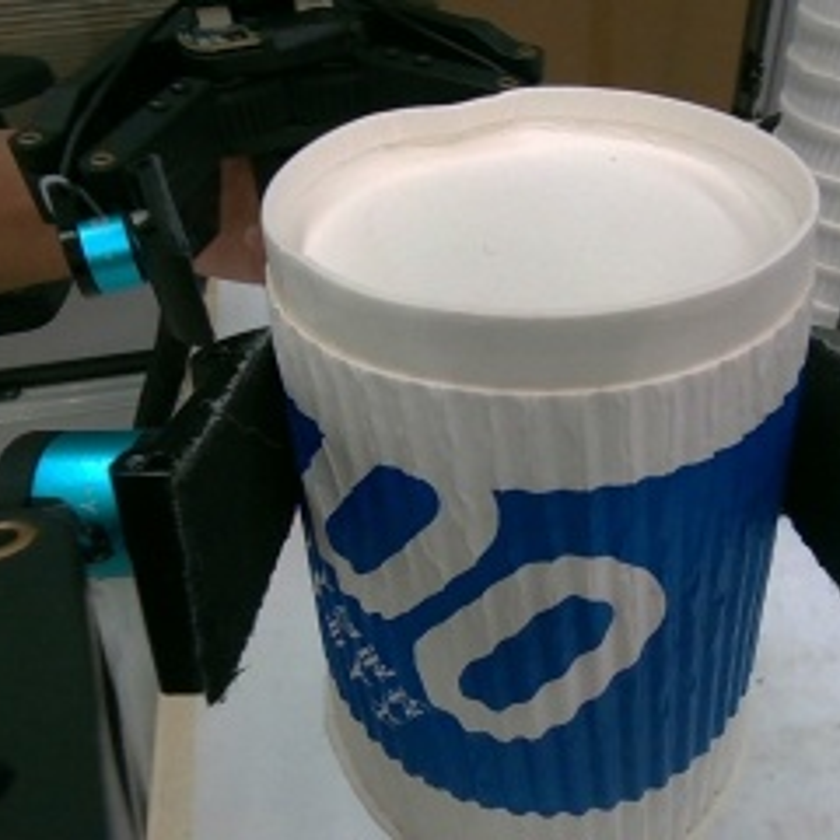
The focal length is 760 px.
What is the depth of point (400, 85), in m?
0.193
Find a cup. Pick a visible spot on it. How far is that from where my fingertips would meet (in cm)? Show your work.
Where the fingertips would meet: pixel (536, 462), depth ≈ 11.2 cm
Cup: pixel (540, 243), depth ≈ 7.8 cm
Ahead = object depth − fingertip depth = 7.8 − 11.2 = -3.4 cm
Right of the fingertips ≈ -0.2 cm
Down from the fingertips ≈ -2.4 cm
Distance = √(ahead² + right² + down²) = √((-3.4)² + (-0.2)² + (-2.4)²) = 4.2 cm
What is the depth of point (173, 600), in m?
0.072
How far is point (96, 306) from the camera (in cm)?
168.7
